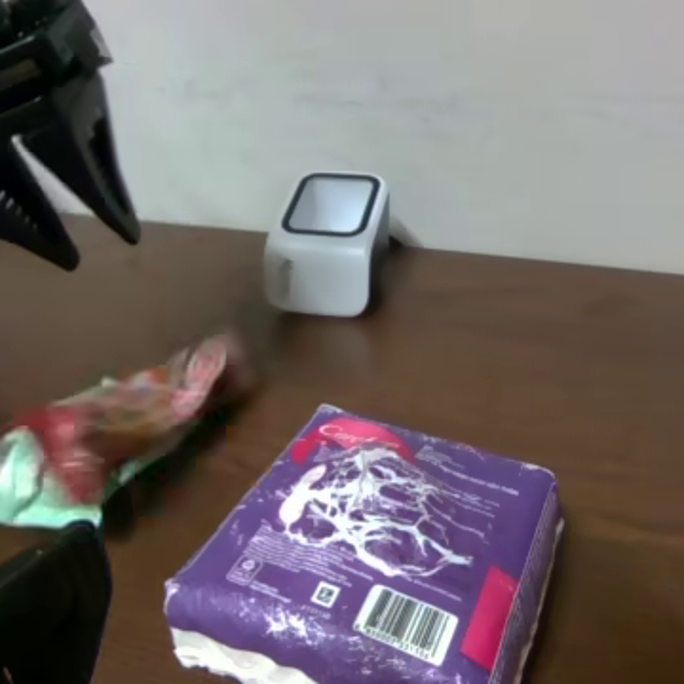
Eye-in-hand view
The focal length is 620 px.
Q1. Scanning this photo from bottom to top, which of the purple pack or the white barcode scanner do you reach last?
a) the purple pack
b) the white barcode scanner
A1. b

Q2. Would a line sliding down from the top of the photo reach the purple pack before the white barcode scanner?
a) yes
b) no
A2. b

Q3. Suppose a leash fixed at the camera lets a toy go as far as the white barcode scanner at most. Could the toy get to the purple pack?
a) no
b) yes
A3. b

